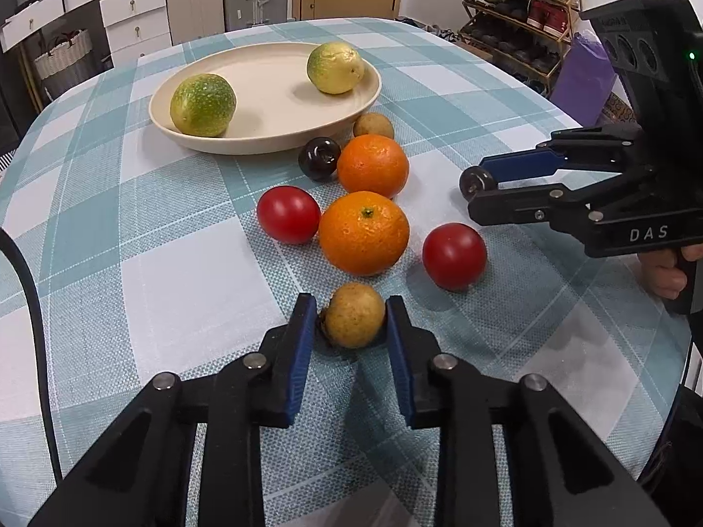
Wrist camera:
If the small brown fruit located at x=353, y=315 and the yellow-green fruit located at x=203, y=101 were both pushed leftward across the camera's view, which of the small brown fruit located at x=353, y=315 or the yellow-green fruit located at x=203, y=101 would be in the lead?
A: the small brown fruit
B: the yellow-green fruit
B
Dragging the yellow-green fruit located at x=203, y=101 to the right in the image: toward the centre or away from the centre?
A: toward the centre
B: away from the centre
A
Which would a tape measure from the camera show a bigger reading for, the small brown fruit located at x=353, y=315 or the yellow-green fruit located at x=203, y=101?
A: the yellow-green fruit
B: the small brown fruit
A
